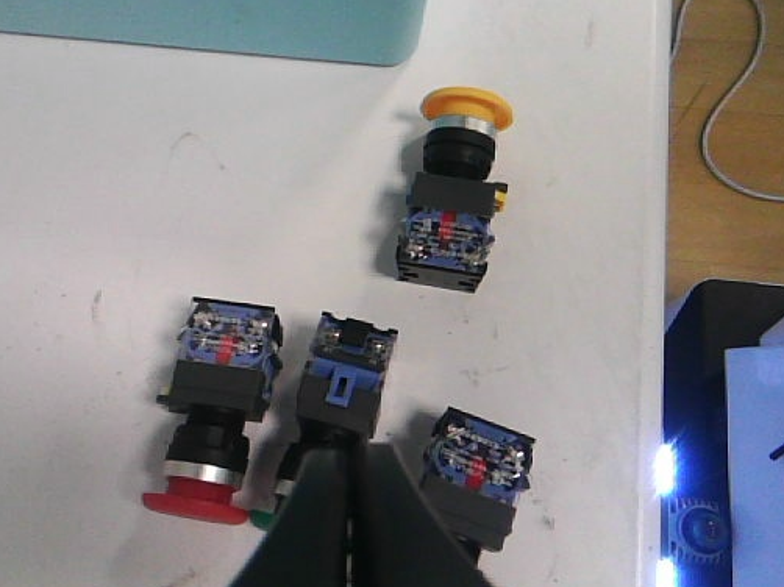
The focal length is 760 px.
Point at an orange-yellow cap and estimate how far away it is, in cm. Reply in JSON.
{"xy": [453, 100], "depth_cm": 31.1}
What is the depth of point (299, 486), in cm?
8.8
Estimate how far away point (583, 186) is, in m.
0.330
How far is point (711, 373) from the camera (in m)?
0.849
